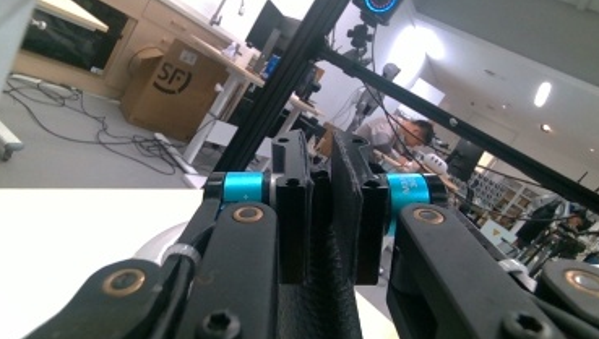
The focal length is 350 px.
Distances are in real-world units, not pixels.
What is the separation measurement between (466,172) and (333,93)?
5.952ft

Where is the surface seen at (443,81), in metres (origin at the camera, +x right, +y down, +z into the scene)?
(1.995, -1.216, 4.901)

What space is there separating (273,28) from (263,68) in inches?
15.64

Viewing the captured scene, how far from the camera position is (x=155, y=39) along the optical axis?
8.032ft

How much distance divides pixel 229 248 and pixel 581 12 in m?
5.363

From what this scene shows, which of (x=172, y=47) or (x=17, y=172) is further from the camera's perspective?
(x=172, y=47)

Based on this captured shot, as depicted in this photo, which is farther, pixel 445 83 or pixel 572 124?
pixel 445 83

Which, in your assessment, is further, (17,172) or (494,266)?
(17,172)

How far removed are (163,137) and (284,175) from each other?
8.242 feet

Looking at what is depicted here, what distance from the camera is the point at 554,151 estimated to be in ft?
14.530

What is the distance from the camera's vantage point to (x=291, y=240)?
0.089m

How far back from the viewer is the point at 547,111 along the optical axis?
434.2 cm

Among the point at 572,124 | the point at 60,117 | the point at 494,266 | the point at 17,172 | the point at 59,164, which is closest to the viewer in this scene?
the point at 494,266

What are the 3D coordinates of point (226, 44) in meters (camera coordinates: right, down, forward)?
(-0.584, -0.999, 2.766)

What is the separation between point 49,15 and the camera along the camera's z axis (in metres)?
1.966

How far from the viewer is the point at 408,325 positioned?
0.077m

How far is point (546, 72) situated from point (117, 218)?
16.915ft

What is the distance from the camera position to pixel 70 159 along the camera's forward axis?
1.584 meters

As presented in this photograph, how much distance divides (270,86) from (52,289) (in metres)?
0.998

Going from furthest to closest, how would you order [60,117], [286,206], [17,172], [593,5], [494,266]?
[593,5] → [60,117] → [17,172] → [286,206] → [494,266]

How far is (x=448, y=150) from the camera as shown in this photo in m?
2.677

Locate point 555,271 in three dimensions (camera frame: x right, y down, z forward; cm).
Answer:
(4.5, 1.8, 6.3)

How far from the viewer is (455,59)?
4753 mm
